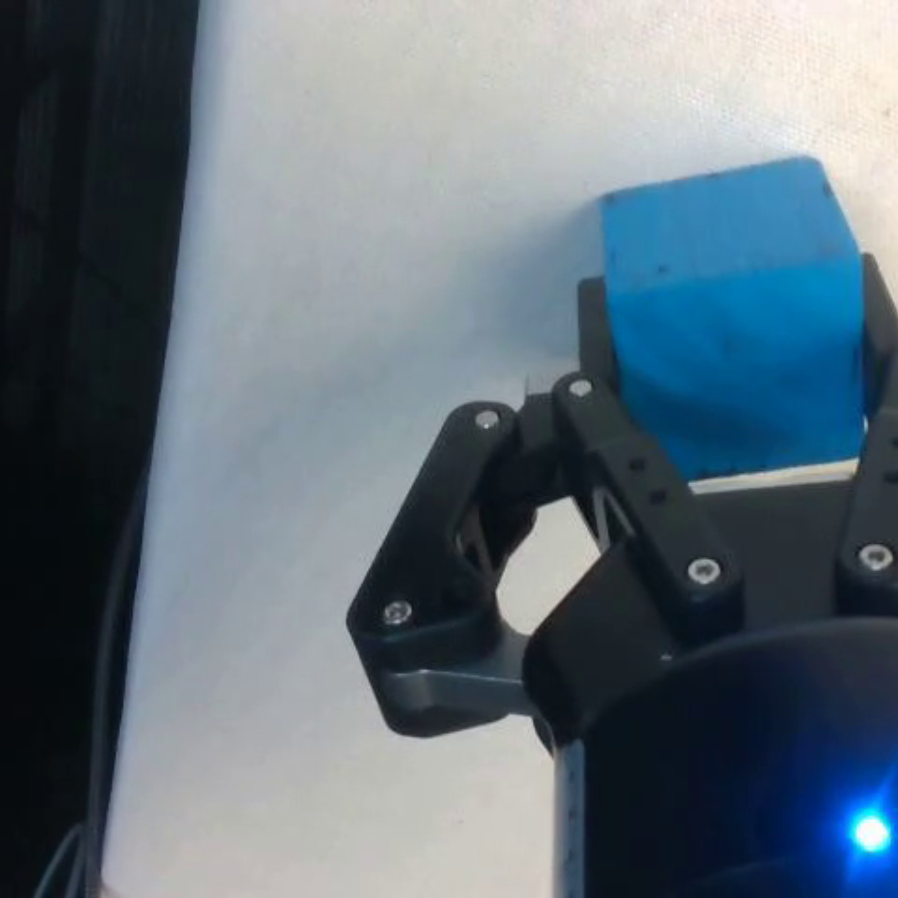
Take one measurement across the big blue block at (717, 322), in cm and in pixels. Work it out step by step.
Real size ≈ 4.6 cm
Opposite edges: (612, 337), (860, 303)
Size in pixels = √((860 − 612)² + (337 − 303)²) = 250 px
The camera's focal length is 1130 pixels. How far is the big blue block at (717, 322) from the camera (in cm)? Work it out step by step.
Distance from the camera = focal length × real size ÷ size in pixels = 1130 × 4.6 ÷ 250 = 20.8 cm
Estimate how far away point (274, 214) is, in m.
0.26
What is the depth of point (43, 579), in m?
1.12
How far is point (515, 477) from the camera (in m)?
0.19
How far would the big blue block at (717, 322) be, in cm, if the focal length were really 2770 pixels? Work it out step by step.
Distance from the camera = focal length × real size ÷ size in pixels = 2770 × 4.6 ÷ 250 = 51.0 cm
